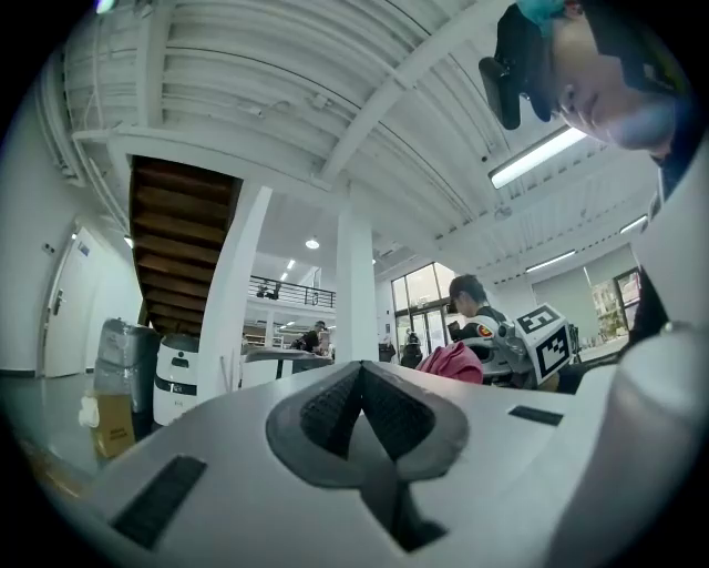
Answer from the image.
Q1. Tell me the distance from the camera to the surface at <484, 153>.
A1. Approx. 3.7 ft.

Q2. Which object has the greater depth, the surface at <449, 262> or the surface at <332, 199>?
A2. The surface at <449, 262>.

Q3. Depth-wise, the surface at <346, 226> or the surface at <493, 231>: which comes first?
A3. The surface at <346, 226>.

Q4. Length of the straight line joining the surface at <449, 262> and the surface at <493, 231>?
A4. Approx. 3.0 ft.

Q5. What depth does the camera see the surface at <225, 185> at?
A5. Approx. 3.9 ft.

Q6. Range to the surface at <370, 322>?
A6. Approx. 3.7 ft.

Q7. Estimate how far the surface at <346, 226> lies from the surface at <332, 199> in the physical scene.
A7. Approx. 1.0 ft.

Q8. Please estimate how far the surface at <484, 153> lies from the surface at <225, 185>.
A8. Approx. 8.0 ft.

